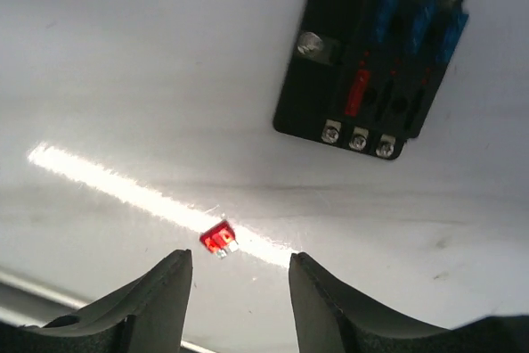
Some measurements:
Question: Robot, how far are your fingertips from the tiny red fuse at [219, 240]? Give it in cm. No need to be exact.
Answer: roughly 6 cm

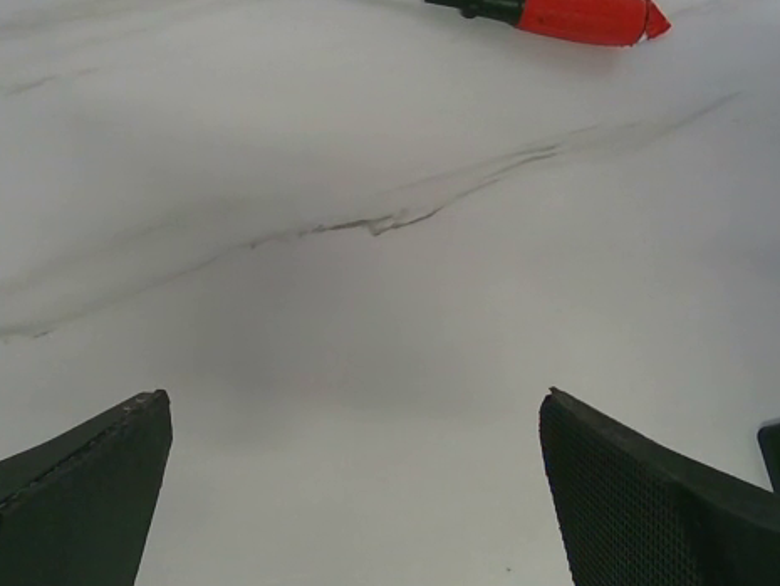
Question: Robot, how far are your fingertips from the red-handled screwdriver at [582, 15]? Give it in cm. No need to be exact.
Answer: roughly 23 cm

